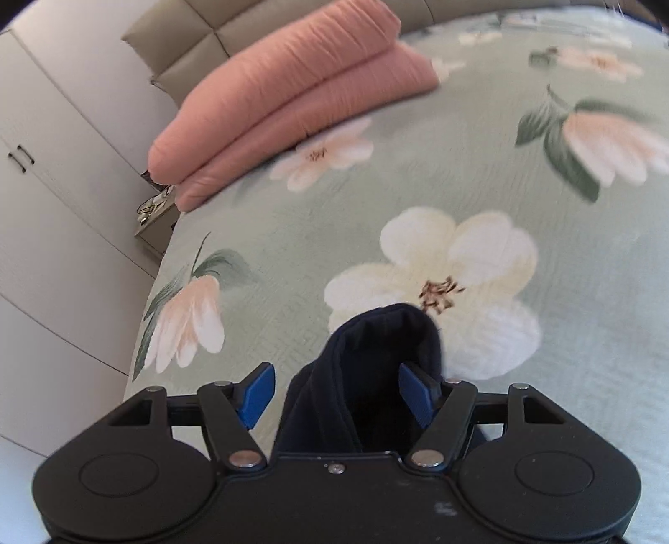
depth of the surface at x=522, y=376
0.172 m
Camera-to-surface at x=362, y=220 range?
0.325 m
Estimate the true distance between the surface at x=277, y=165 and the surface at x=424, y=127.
0.261 m
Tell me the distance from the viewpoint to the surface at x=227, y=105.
0.480 m
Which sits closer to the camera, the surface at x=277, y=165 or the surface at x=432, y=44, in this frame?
the surface at x=277, y=165
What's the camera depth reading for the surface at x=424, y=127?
0.379 m
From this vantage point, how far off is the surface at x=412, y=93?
0.459 m
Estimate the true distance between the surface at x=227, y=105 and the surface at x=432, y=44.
0.564 m
